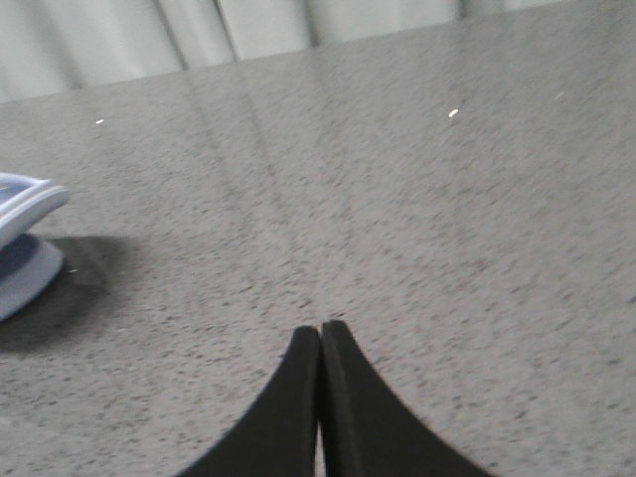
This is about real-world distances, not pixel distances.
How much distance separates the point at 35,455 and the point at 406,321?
0.588 ft

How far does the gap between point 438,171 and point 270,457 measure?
0.901ft

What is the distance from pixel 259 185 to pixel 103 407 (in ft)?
0.60

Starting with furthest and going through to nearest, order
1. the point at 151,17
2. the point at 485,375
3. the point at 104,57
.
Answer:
1. the point at 104,57
2. the point at 151,17
3. the point at 485,375

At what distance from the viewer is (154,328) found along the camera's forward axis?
0.27 meters

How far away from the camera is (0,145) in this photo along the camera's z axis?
0.58 m

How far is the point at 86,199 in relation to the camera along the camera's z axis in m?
0.41

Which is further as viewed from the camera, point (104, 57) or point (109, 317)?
point (104, 57)

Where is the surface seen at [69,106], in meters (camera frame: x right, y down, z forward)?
(-0.325, -0.156, 0.630)

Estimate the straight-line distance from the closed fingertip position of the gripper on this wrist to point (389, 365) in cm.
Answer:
10.4

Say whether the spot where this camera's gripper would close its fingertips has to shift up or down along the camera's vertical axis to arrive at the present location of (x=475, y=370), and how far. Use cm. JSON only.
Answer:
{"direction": "down", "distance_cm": 2.6}

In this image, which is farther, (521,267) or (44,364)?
(44,364)

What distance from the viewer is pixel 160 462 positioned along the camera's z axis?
0.20 m

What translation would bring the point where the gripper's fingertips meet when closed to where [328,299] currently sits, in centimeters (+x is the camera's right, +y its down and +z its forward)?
(0.3, 0.5, 13.5)

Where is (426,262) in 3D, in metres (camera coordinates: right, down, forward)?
(0.055, 0.018, 0.256)

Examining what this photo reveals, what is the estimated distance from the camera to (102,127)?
1.768 feet

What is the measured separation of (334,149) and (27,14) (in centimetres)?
52.6

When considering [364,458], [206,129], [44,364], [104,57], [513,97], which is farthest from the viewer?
[104,57]

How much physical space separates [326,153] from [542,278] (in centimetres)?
19.2

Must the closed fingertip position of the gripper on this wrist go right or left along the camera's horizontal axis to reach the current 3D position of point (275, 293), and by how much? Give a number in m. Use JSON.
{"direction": "left", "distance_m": 0.026}

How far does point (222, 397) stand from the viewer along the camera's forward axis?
22.1 cm

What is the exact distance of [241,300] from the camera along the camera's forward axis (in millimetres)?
268

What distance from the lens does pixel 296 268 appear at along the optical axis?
0.911 ft

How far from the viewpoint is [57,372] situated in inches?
10.18

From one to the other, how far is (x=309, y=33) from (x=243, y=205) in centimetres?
31.3

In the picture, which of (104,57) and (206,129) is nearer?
(206,129)

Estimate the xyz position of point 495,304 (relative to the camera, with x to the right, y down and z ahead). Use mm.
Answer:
(80, 35, 224)
